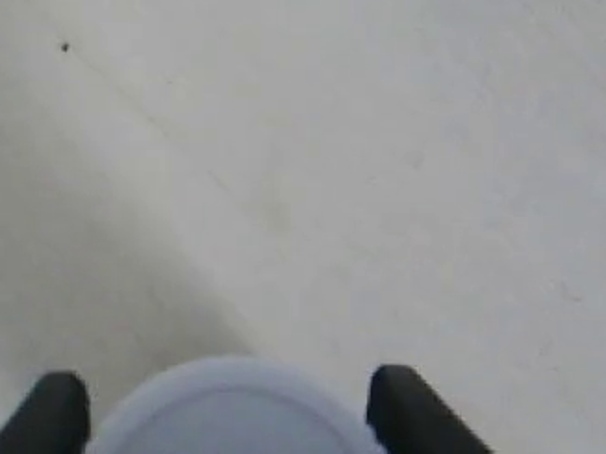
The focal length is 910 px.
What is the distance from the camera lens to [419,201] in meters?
0.177

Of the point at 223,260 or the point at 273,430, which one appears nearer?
the point at 273,430

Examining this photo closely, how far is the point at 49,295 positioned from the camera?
165 mm

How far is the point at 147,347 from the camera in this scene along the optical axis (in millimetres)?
166

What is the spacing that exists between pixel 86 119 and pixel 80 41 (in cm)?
1.6

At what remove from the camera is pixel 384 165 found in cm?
17.7

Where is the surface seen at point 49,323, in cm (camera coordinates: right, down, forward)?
(-4.6, 1.8, 16.4)

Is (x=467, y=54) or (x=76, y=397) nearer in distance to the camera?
(x=76, y=397)

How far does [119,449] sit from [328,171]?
0.092 meters

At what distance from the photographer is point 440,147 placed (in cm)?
17.9

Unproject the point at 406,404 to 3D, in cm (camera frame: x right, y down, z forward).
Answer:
(1.2, 2.0, 10.7)

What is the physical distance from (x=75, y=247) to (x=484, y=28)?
0.091 metres

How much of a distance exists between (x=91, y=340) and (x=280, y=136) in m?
0.052

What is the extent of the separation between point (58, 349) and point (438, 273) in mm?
72

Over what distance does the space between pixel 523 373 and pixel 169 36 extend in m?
0.092

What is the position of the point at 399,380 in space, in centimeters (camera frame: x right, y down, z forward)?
(1.2, 1.9, 11.6)

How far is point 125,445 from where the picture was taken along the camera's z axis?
0.094 m

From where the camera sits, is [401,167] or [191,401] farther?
[401,167]

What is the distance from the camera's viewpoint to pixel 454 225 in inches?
6.97

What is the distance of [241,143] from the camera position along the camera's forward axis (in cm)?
17.4

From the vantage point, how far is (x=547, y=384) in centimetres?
17.4
